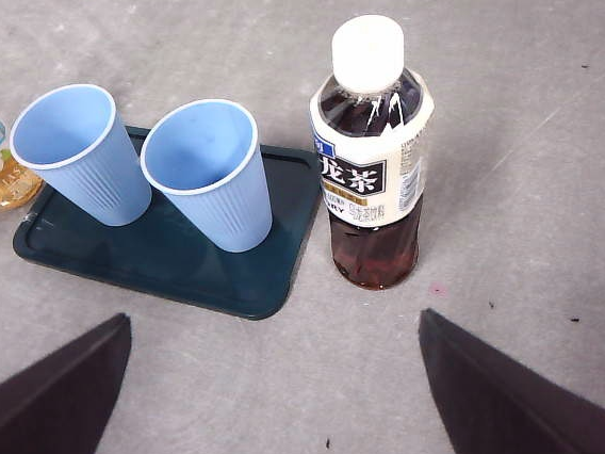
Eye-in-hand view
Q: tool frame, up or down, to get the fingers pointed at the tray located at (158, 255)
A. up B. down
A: B
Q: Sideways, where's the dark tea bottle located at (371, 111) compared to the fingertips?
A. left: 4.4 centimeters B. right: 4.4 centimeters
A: B
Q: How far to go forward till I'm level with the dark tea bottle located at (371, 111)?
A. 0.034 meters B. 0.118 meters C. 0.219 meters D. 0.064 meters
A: B
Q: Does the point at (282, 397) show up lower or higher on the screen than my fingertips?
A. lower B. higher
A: A
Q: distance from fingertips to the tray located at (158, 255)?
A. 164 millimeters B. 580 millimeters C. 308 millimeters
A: C
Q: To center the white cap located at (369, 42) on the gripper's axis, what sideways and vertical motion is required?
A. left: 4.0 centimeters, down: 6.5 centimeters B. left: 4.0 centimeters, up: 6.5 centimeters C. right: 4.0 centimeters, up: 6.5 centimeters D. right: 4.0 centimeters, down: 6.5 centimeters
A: C
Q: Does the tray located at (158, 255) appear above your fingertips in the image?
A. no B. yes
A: B
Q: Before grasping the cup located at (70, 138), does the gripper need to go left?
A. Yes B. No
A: A
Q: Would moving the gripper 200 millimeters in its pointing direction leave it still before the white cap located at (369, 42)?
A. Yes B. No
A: B
